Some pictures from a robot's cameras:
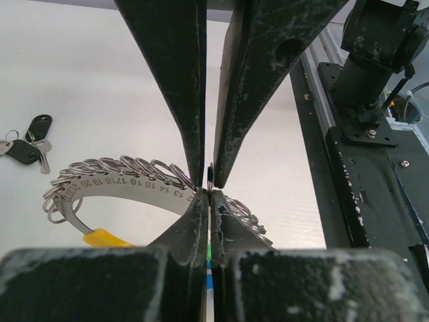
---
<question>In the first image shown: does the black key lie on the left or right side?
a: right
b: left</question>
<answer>b</answer>
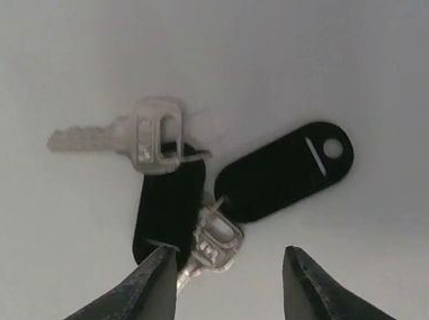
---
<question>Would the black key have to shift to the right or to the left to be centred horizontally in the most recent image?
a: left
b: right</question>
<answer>a</answer>
